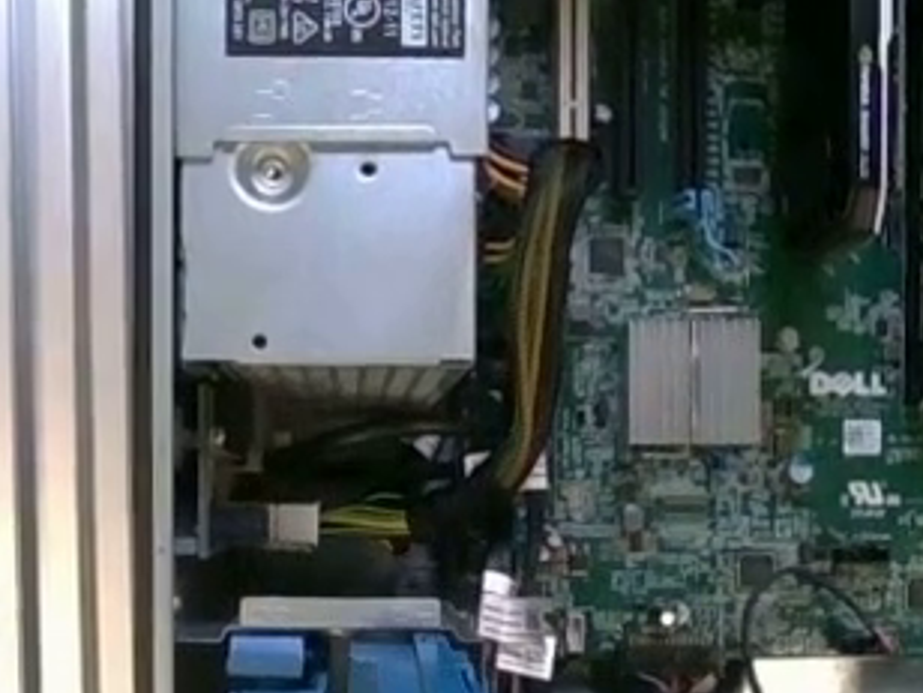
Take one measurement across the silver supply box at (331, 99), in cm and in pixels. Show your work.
True size ≈ 6.5 cm
Edge pixels: (178, 99), (486, 99)
Apparent size = 486 - 178 = 308 px
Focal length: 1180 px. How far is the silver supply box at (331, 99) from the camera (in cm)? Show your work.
Distance from the camera = focal length * true size / apparent size = 1180 * 6.5 / 308 = 24.9 cm
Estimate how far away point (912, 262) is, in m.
0.395
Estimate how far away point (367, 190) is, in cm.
25.0
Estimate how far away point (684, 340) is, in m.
0.391
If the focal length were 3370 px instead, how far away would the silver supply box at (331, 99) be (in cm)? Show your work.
Distance from the camera = focal length * true size / apparent size = 3370 * 6.5 / 308 = 71.1 cm
